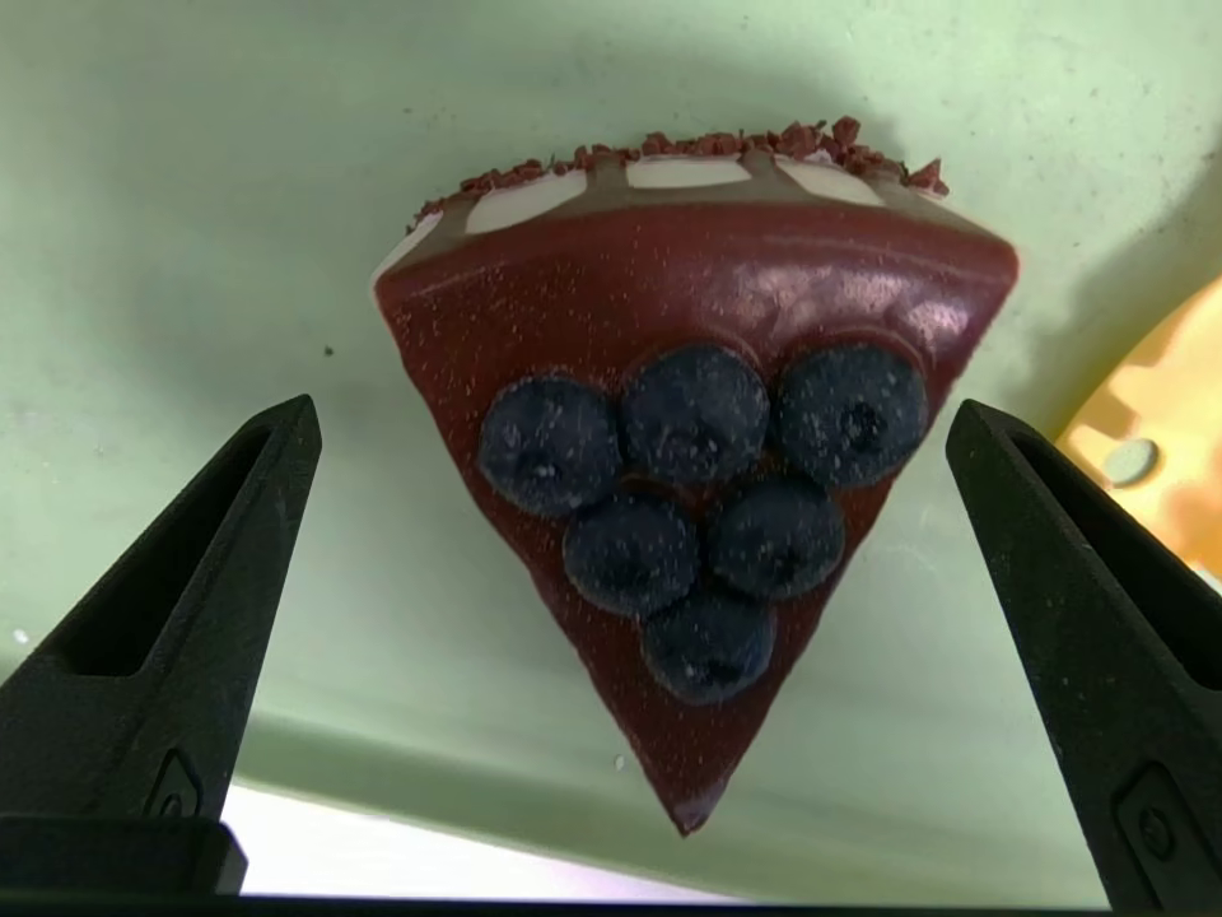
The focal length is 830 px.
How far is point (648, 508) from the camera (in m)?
0.092
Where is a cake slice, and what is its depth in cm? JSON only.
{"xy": [693, 447], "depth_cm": 8.7}
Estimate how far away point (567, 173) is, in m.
0.113
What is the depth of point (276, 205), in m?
0.129
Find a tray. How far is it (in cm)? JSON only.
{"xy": [56, 254], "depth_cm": 13.3}
